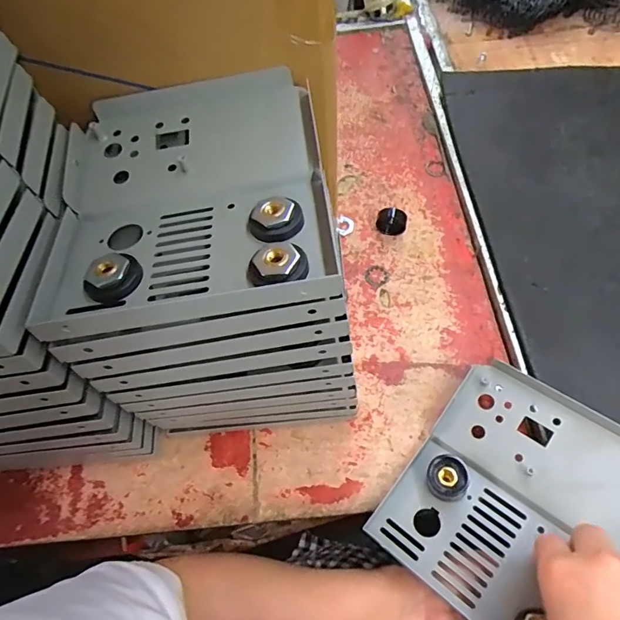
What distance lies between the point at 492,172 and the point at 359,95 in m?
0.201

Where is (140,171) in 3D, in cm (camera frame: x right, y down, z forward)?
(-11.3, -9.2, 30.7)

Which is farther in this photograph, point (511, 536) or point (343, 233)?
point (343, 233)

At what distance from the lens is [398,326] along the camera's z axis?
0.433 metres

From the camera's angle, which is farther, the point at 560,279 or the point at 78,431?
the point at 560,279

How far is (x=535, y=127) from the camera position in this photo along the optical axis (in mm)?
521

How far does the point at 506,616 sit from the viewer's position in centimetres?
30.6

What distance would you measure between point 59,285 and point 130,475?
198 millimetres

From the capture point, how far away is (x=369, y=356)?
0.421 m

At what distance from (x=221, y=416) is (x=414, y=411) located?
16.4cm

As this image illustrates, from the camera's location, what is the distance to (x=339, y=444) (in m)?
0.389

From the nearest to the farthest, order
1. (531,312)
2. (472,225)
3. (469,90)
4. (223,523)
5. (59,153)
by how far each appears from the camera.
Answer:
(59,153) → (223,523) → (531,312) → (472,225) → (469,90)

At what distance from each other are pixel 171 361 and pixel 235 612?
18.5 centimetres

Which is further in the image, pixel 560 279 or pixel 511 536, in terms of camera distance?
pixel 560 279

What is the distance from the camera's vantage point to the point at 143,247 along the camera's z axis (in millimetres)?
269

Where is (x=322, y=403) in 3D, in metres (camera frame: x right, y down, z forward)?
(0.009, 0.068, 0.337)

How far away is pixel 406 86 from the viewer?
0.586 metres

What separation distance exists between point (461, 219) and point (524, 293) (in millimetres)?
106

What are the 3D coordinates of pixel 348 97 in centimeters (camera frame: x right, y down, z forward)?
(4.8, -26.6, 57.8)

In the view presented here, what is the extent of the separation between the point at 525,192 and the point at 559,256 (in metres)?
0.080

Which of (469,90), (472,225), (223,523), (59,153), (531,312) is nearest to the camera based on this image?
(59,153)

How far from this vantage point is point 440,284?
450 mm

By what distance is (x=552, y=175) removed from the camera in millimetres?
488
